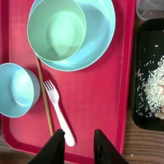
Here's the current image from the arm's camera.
### Which way is the mint bowl seen at <56, 29>, left or right of the gripper jaws?
Left

### quick check: the chopstick seen at <44, 95> left or right of the tool tip
Left

### Which direction along each gripper axis, and how far, to get the fingertips on the round pale plate seen at <103, 31>? Report lengths in millimetres. A rough figure will do.
46 mm right; 40 mm up; 234 mm forward

### gripper cam: up or down to line up with the mint bowl seen at <56, 29>?
Up

### How far does the white fork seen at <58, 109> sit to either side of the jaws? Report lengths in millimetres. A rough figure will do.
47 mm left

### Please estimate how far the white fork seen at <58, 109> lies ahead of the gripper tips along its pointing axis. Report lengths in millimetres. A rough figure will do.
Around 205 mm

